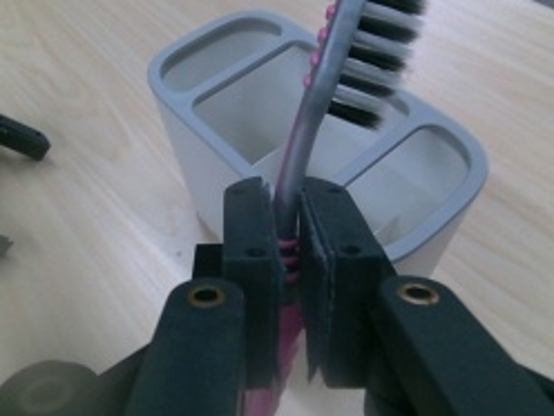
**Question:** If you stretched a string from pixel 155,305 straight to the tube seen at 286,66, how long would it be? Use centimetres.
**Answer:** The camera can't see the tube from here.

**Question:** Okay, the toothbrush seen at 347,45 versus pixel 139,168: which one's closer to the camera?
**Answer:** The toothbrush seen at 347,45.

